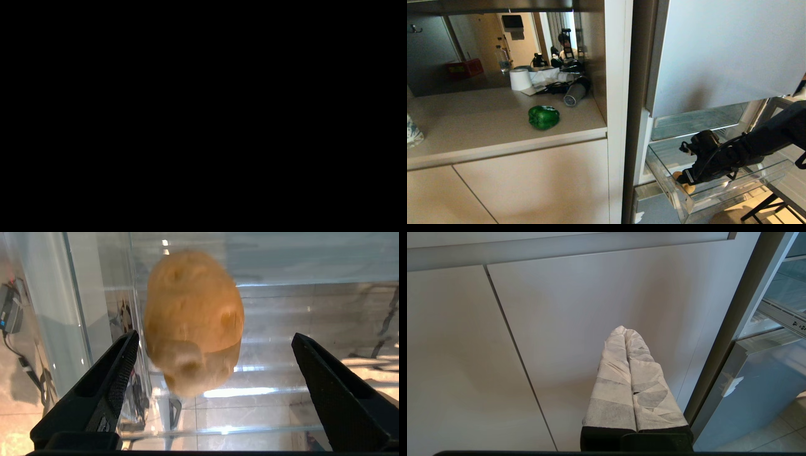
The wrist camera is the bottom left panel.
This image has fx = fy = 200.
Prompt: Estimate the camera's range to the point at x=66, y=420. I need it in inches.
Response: 2.5 in

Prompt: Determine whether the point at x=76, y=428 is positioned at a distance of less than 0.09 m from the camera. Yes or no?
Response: yes

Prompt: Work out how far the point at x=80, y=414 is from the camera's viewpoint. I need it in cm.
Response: 6.6 cm

